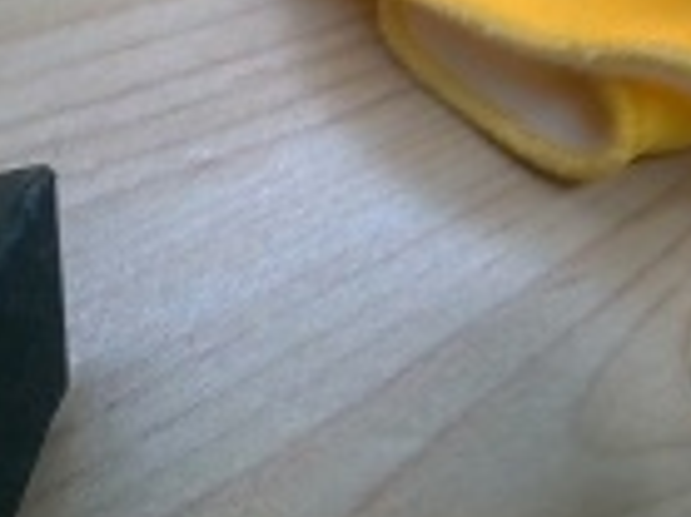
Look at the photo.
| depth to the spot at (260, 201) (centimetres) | 12.4 |
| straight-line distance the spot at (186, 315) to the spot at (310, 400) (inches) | 0.6 |
